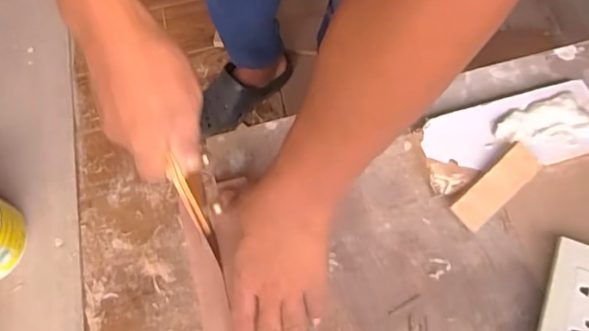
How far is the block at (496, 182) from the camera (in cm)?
52.3
